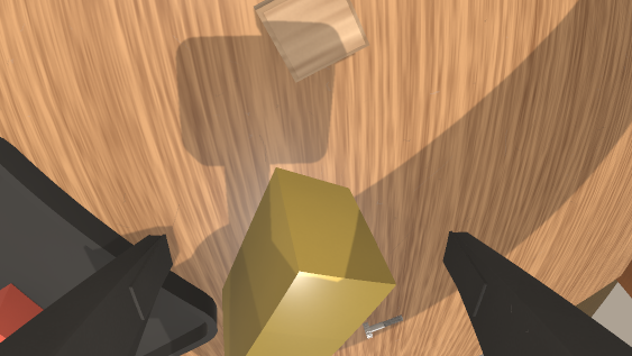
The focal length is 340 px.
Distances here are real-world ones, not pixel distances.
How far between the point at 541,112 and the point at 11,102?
0.210m

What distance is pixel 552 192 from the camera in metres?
0.163

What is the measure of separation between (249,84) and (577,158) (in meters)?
0.178

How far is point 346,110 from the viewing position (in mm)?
110

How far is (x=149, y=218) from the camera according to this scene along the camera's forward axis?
0.117 metres

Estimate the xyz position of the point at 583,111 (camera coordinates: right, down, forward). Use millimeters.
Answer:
(138, -34, 136)

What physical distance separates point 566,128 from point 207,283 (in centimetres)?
18.9

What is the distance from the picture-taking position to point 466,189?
0.470 feet

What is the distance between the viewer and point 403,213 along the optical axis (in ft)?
0.468

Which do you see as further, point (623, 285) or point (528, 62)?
point (623, 285)

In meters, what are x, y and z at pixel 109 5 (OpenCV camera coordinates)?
(-0.058, -0.049, 0.075)

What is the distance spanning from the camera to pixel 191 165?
10.9 cm

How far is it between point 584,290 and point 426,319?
9.50 inches

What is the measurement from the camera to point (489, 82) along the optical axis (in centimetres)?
11.6

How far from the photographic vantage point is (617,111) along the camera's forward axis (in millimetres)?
143

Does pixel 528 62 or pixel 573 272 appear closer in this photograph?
pixel 528 62
